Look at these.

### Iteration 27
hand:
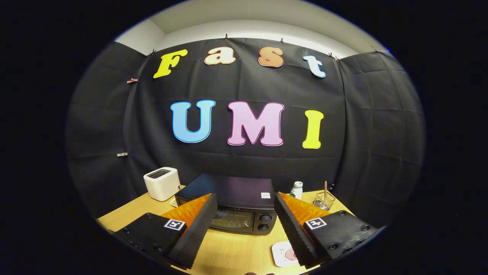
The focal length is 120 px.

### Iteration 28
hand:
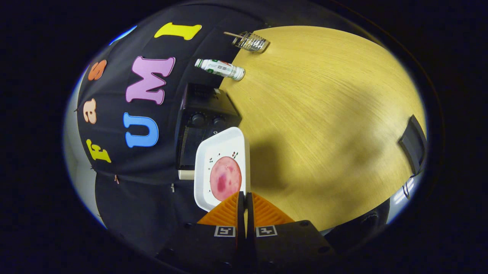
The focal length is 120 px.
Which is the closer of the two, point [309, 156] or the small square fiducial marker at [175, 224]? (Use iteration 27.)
The small square fiducial marker at [175, 224]


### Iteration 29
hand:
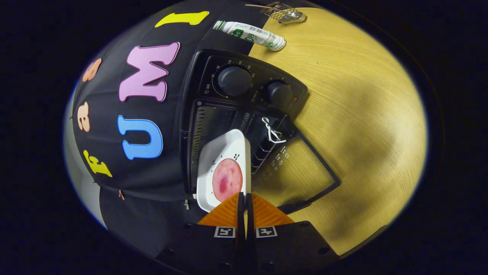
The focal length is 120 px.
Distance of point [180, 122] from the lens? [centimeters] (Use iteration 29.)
About 14.4 centimeters

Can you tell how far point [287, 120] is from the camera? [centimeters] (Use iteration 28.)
About 25.8 centimeters


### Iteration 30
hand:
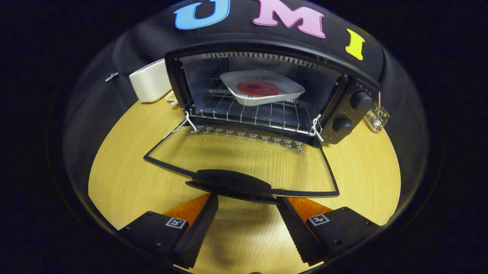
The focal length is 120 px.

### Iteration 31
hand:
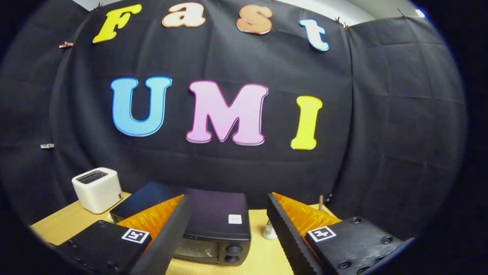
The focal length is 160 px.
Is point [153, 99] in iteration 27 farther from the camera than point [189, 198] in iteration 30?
Yes

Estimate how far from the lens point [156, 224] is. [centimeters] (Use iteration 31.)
About 8.6 centimeters

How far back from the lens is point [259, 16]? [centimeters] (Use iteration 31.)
About 64.1 centimeters

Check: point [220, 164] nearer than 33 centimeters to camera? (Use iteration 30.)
Yes

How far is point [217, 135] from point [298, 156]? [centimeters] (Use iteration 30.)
About 15.1 centimeters

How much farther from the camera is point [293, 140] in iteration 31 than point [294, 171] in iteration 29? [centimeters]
54.9 centimeters

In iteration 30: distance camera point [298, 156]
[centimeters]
About 20.7 centimeters

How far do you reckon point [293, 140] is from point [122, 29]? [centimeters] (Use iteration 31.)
About 113.5 centimeters

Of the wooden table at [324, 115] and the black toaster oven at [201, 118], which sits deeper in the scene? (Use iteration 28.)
The black toaster oven

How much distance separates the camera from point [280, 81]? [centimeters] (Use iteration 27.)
About 75.7 centimeters

